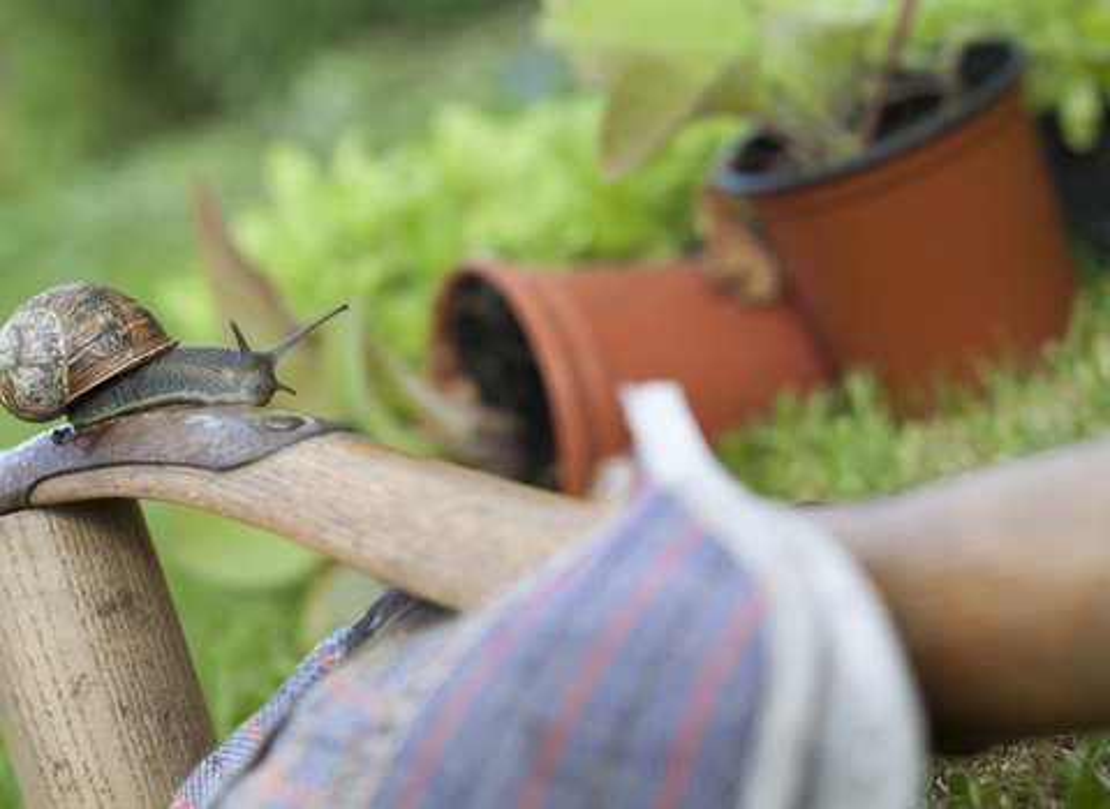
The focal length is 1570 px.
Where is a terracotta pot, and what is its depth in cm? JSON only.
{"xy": [611, 352], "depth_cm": 53.8}
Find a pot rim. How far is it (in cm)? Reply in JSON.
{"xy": [877, 149], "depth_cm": 50.0}
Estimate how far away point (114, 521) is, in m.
0.351
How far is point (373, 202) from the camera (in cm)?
63.4
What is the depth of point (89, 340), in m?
0.339
